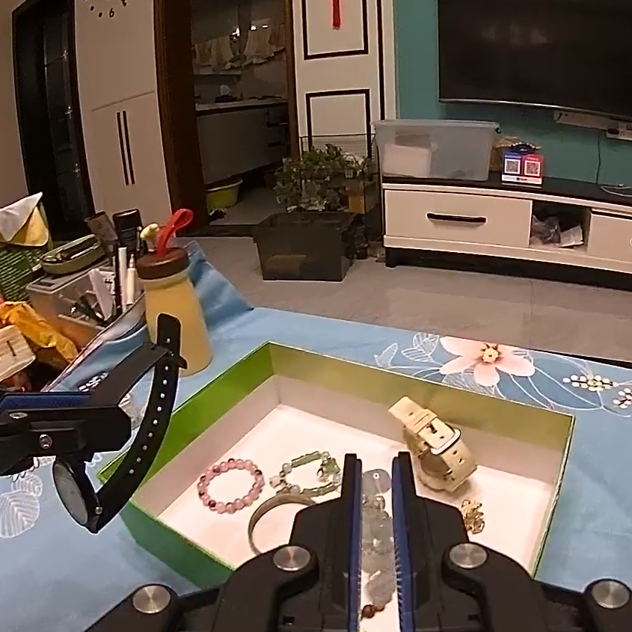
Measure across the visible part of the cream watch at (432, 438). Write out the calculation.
Actual size ~ 7.2 cm
Edges: (414, 401), (457, 488)
Size in the image = sqrt((457 - 414)**2 + (488 - 401)**2) = 97 px
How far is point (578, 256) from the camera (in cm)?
168.4
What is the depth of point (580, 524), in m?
0.303
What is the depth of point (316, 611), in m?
0.066
